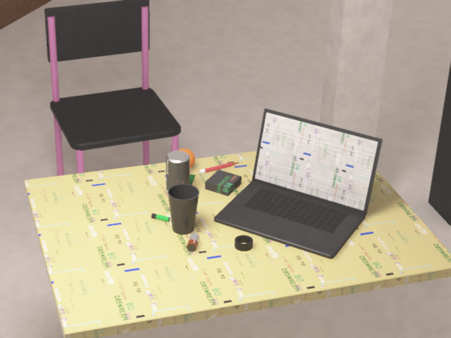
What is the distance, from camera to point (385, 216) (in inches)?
104.56

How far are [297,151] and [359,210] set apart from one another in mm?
236

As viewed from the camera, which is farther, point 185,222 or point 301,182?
point 301,182

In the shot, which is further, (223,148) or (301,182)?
(223,148)

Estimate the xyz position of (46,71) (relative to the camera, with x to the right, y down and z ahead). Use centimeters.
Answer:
(-97.3, -53.2, 528.7)

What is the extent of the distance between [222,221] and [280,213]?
6.45 inches

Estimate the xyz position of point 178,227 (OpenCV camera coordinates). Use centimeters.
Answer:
(-12.2, 15.4, 253.4)

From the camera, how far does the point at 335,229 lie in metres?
2.568

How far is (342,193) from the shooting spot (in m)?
2.658

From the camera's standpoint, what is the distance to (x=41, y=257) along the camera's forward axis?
378.1cm

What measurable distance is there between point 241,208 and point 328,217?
0.237 metres

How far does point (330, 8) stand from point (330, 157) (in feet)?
3.990

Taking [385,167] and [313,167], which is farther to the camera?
[385,167]

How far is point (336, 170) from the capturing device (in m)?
2.654

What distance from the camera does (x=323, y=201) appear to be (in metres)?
2.689

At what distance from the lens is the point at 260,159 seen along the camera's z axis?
2.753 metres

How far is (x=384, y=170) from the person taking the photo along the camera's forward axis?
4.465 meters
